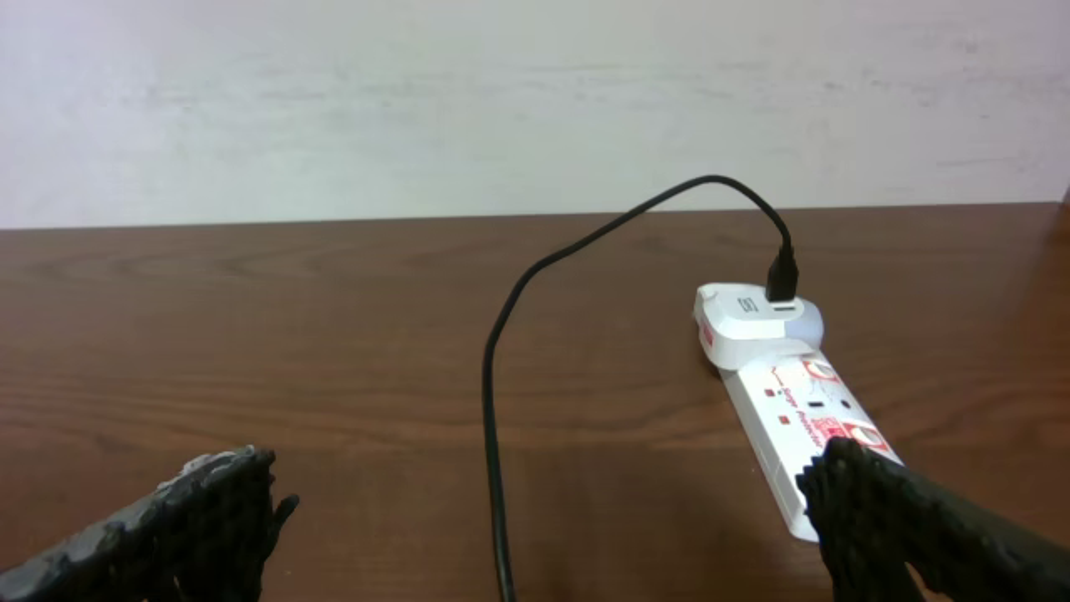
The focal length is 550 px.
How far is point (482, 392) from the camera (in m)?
0.36
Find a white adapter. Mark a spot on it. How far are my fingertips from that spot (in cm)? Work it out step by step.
Where the fingertips would meet: at (528, 497), depth: about 9.5 cm
White adapter: at (759, 335), depth: about 32.4 cm
Forward = object depth - fingertip depth = 32.4 - 9.5 = 22.9 cm
Right of the fingertips: about 13.8 cm
Down from the fingertips: about -1.3 cm
Distance = sqrt(forward^2 + right^2 + down^2) = sqrt(22.9^2 + 13.8^2 + (-1.3)^2) = 26.8 cm
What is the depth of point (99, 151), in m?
0.59
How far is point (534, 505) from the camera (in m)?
0.28
